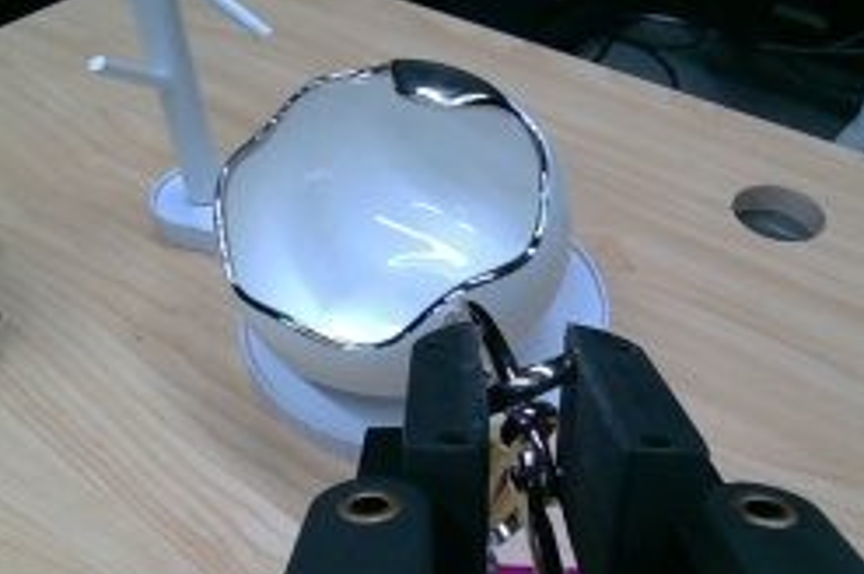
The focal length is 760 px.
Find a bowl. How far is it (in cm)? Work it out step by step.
Pixel: (390, 204)
Edge pixels: (235, 291), (552, 151)
Size in pixels = √((552 - 235)² + (291 - 151)²) = 347 px
Physical size ≈ 12.6 cm
Distance from the camera = focal length · physical size / size in pixels = 760 · 12.6 / 347 = 27.6 cm
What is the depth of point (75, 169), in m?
0.444
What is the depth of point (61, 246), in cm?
39.9
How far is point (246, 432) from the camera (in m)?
0.322
